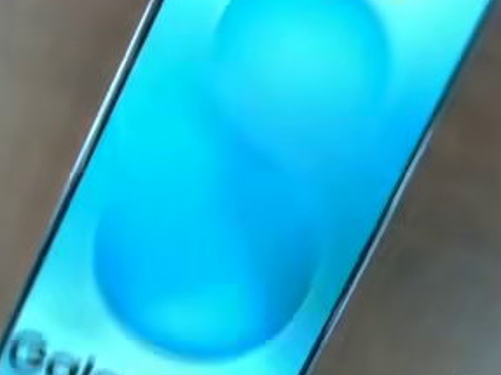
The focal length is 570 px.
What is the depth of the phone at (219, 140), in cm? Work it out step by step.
True span ≈ 7.1 cm
Edges: (111, 90), (386, 219)
Span in the image = √((386 − 111)² + (219 − 90)²) = 304 px
Distance = focal length × true span ÷ span in the image = 570 × 7.1 ÷ 304 = 13.3 cm
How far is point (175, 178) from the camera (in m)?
0.13
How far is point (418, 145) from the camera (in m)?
0.13
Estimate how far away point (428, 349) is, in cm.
14.8
